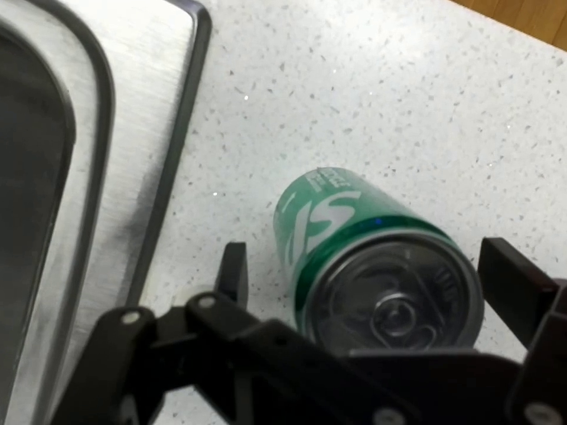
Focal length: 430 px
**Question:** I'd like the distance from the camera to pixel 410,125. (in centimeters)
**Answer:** 22.9 centimeters

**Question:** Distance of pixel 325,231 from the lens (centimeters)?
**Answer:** 15.1 centimeters

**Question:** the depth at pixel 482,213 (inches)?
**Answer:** 9.8 inches

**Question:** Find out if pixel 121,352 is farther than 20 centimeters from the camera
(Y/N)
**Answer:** N

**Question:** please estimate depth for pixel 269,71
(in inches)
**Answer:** 8.4 inches

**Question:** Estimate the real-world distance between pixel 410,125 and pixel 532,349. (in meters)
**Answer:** 0.158 meters

